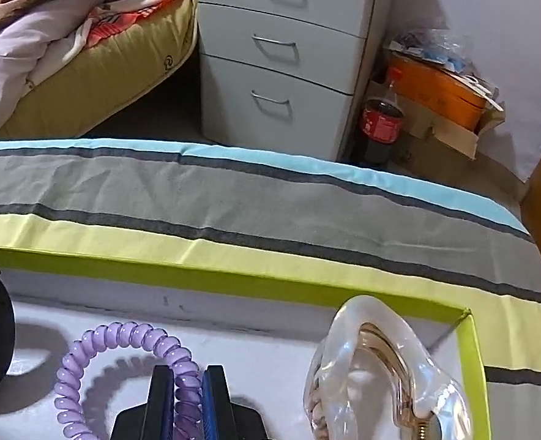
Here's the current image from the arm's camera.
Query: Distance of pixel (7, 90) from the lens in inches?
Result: 17.6
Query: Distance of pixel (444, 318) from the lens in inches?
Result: 5.3
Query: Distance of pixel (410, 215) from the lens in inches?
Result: 8.3
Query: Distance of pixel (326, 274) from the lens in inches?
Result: 6.8
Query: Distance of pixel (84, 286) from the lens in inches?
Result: 5.1
